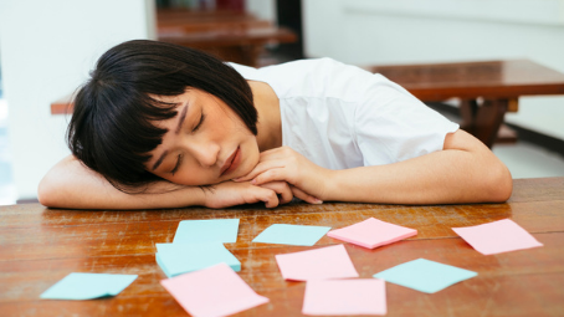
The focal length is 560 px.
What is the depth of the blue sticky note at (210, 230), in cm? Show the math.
Opposite edges: (176, 230), (238, 230)
True span ≈ 10.5 cm
Span in the image = 238 - 176 = 62 px
Distance from the camera = focal length × true span / span in the image = 560 × 10.5 / 62 = 94.8 cm
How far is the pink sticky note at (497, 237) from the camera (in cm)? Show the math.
Opposite edges: (452, 227), (542, 245)
True span ≈ 13.7 cm
Span in the image = √((542 - 452)² + (245 - 227)²) = 92 px
Distance from the camera = focal length × true span / span in the image = 560 × 13.7 / 92 = 83.4 cm
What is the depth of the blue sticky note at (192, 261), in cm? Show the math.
Opposite edges: (156, 261), (237, 258)
True span ≈ 11.6 cm
Span in the image = √((237 - 156)² + (261 - 258)²) = 81 px
Distance from the camera = focal length × true span / span in the image = 560 × 11.6 / 81 = 80.2 cm
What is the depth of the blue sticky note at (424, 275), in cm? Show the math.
Opposite edges: (373, 275), (477, 273)
True span ≈ 13.3 cm
Span in the image = √((477 - 373)² + (275 - 273)²) = 104 px
Distance from the camera = focal length × true span / span in the image = 560 × 13.3 / 104 = 71.6 cm
